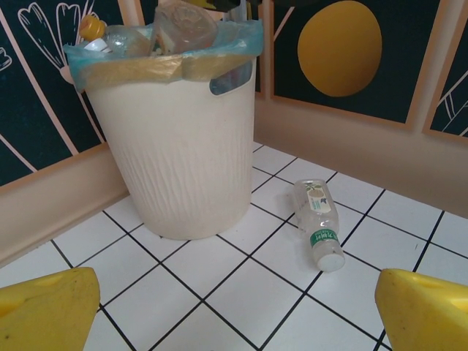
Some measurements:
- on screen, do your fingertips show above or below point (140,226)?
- Below
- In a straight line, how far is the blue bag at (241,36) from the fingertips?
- Around 12.8 in
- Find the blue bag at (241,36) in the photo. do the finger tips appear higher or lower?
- Lower
